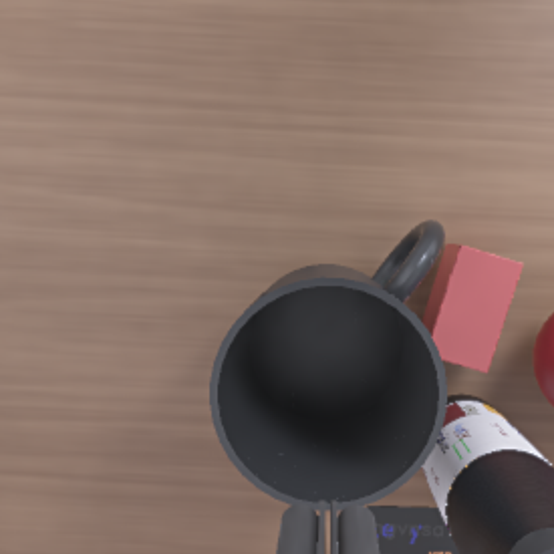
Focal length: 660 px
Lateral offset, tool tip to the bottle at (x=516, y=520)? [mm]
About 64 millimetres right, I think.
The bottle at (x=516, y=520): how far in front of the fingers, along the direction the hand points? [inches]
Close to 3.9 inches.
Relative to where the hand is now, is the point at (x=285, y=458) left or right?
Left, as far as I can tell.
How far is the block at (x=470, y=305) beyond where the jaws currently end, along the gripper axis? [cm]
19.8 centimetres forward.
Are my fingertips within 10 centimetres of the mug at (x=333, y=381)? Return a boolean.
False
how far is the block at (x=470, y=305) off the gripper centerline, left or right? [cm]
I'd say 6.8 centimetres right.
